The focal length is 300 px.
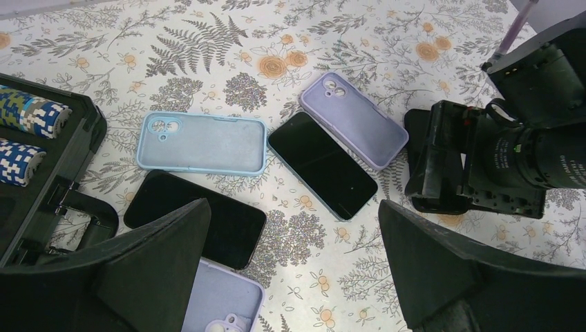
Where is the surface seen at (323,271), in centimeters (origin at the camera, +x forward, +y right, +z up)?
(34.1, 3.3, -11.8)

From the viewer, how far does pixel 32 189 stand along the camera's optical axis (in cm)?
27.5

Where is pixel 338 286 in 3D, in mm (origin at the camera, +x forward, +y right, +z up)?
(338, 50, -133)

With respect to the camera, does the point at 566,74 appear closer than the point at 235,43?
Yes

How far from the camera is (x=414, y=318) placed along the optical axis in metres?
0.103

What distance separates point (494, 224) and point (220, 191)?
363mm

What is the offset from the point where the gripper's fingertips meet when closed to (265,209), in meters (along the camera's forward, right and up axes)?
(0.207, -0.033, -0.029)

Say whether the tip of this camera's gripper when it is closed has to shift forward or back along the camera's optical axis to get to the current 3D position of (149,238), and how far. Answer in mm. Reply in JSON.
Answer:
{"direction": "back", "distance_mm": 56}

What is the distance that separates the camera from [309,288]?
33.3cm

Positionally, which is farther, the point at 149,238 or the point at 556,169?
the point at 556,169

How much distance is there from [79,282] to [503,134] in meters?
0.327

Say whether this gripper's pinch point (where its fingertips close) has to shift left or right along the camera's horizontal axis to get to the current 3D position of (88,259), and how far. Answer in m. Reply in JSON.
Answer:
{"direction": "left", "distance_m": 0.049}

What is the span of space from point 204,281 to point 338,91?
304 mm

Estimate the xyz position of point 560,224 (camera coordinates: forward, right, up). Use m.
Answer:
(0.412, 0.373, -0.077)

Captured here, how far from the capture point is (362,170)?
38.5 cm

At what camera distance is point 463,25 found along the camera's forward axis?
20.63 inches

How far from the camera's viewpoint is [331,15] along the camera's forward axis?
48.4 centimetres

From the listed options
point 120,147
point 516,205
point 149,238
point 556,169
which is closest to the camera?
point 149,238

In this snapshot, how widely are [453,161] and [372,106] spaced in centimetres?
13.5

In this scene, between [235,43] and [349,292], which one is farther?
[235,43]

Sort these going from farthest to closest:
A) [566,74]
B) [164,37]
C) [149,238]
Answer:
[164,37]
[566,74]
[149,238]

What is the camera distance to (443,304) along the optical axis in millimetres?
83

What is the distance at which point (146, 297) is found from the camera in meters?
0.090

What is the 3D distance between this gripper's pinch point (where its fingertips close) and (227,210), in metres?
0.208

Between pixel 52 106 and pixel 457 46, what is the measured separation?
22.80 inches

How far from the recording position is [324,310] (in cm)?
32.7

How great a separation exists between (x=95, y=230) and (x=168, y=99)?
18.1cm
